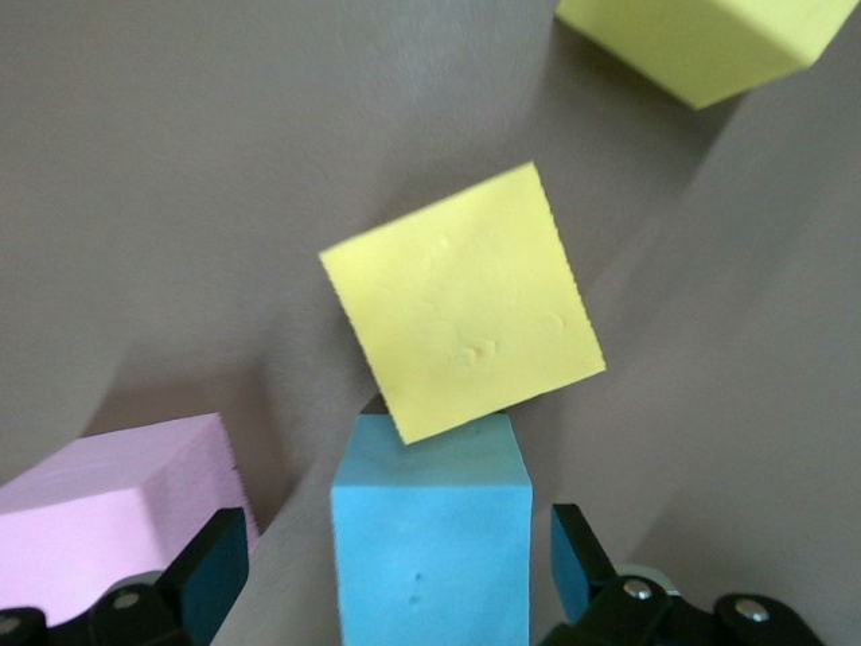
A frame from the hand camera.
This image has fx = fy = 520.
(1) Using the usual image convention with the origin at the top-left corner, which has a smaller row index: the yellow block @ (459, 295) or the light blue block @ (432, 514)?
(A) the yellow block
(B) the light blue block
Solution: (A)
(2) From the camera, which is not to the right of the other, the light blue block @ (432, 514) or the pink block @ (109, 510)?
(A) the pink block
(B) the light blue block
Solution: (A)
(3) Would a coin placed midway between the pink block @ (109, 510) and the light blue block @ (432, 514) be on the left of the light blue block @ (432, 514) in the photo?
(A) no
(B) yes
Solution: (B)
